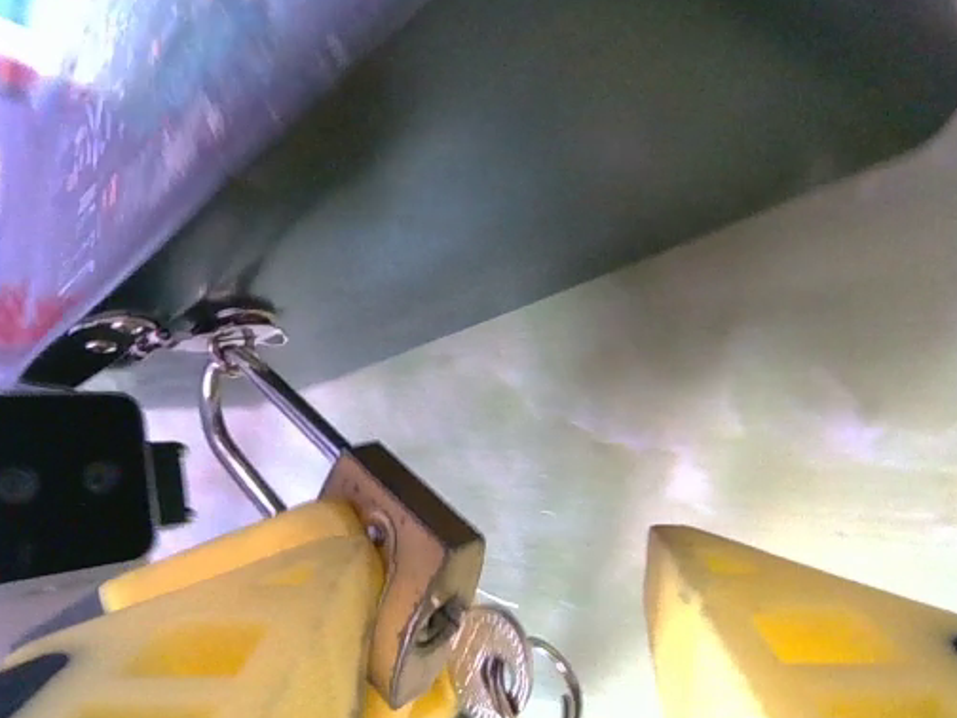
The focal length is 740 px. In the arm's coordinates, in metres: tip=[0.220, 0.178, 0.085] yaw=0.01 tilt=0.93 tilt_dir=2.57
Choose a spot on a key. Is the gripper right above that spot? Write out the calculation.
Key: pixel (490, 637)
Spot straight below the gripper: (789, 468)
Gap right in the picture: about -0.010 m
Gap up in the picture: about -0.014 m
Picture right, in the arm's axes = (cos(yaw), sin(yaw)) = (cos(0.01), sin(0.01)) = (1.000, 0.010)
Picture up, in the arm's axes = (-sin(yaw), cos(yaw)) = (-0.010, 1.000)
Move = gap right * picture right + gap up * picture up = -0.010 * (1.000, 0.010) + (-0.014) * (-0.010, 1.000) = (-0.010, -0.014) m
Target = tip + move = (0.220, 0.178) + (-0.010, -0.014) = (0.210, 0.164) m
Length of the move = sqrt((-0.010)^2 + (-0.014)^2) = 0.017 m
Lined up (within 0.02 m)? 0.017 < 0.02, so yes
